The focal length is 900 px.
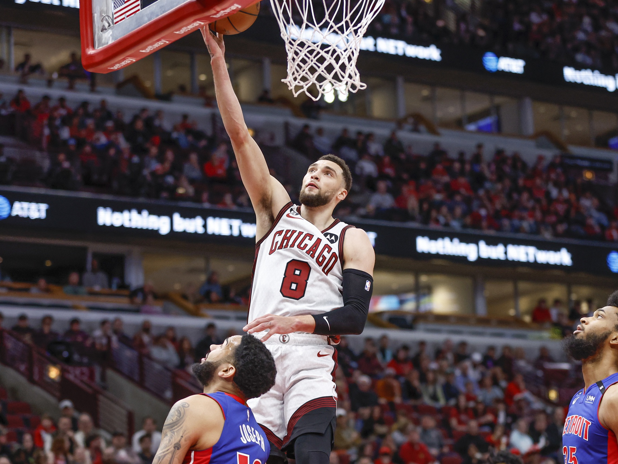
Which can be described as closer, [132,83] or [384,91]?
[132,83]

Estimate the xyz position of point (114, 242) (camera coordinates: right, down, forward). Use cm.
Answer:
(-418, 22, 1942)

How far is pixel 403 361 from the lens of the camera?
16.9 m

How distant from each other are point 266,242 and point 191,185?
44.8ft

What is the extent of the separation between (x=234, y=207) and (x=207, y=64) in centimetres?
718

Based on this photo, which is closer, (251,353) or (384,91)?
(251,353)

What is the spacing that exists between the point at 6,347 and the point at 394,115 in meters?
15.4

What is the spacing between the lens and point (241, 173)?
4.82 metres

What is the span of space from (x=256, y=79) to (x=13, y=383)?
13126 millimetres

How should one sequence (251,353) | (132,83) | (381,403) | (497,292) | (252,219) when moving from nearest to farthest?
(251,353) → (381,403) → (252,219) → (132,83) → (497,292)

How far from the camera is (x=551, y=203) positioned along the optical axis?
2297 cm

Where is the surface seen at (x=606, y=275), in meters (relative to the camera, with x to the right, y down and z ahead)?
(7.35, 1.08, 22.22)

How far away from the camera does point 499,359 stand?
59.8 ft

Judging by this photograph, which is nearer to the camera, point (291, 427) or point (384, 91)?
point (291, 427)

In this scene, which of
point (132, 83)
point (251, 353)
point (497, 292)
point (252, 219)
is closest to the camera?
point (251, 353)

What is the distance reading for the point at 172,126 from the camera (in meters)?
20.3

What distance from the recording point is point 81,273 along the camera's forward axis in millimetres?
19551

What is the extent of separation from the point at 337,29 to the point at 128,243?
14.1 metres

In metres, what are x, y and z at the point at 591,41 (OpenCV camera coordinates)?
(8.58, -5.78, 27.27)

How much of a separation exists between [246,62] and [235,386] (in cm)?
2121

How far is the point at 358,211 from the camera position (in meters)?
19.6

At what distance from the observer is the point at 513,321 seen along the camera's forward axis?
22168mm

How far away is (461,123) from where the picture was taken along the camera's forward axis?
91.3 feet
